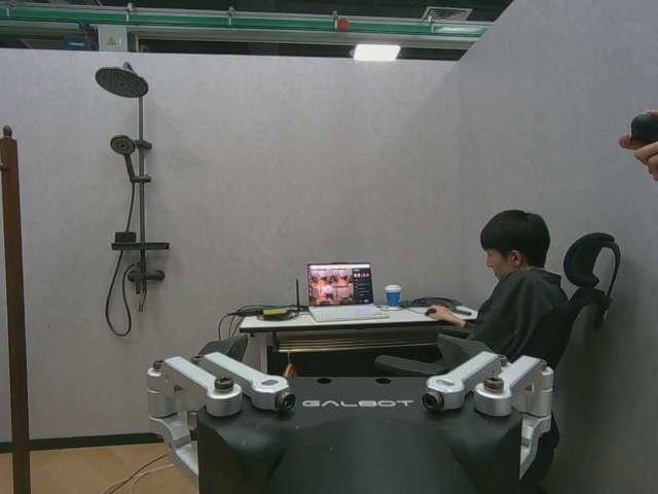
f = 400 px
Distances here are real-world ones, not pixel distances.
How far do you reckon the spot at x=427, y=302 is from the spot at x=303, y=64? 1.51 m
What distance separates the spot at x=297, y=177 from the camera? 2.29 m
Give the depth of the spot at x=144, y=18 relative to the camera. 3.65 m
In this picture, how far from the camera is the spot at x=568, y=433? 1.47 m
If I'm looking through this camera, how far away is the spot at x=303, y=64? 2.28 m
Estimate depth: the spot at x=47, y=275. 2.16 m
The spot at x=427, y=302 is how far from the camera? 2.23 m
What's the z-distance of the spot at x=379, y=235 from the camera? 2.34 m
